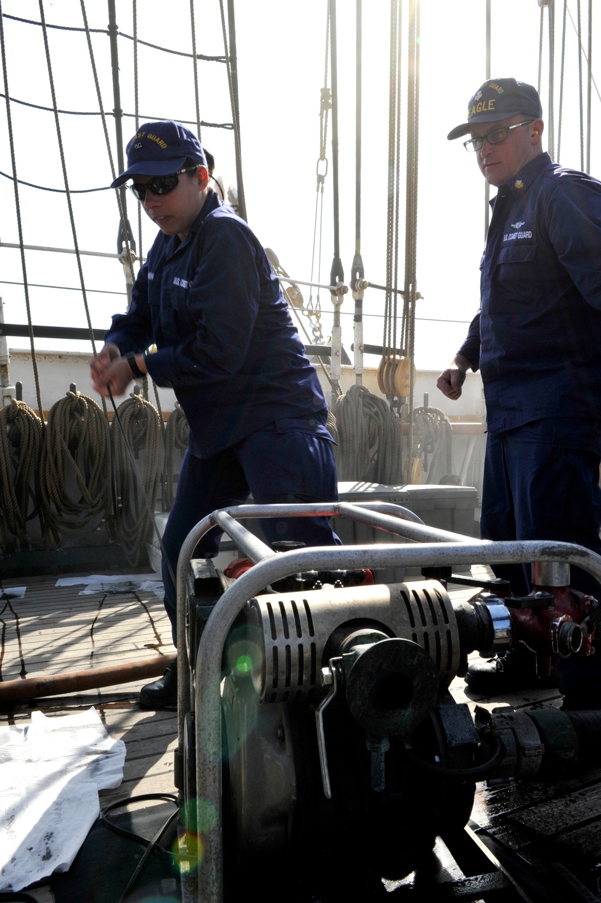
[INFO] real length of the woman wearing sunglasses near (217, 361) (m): 1.45
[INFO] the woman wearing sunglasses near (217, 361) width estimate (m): 0.52
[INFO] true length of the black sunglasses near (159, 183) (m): 0.18
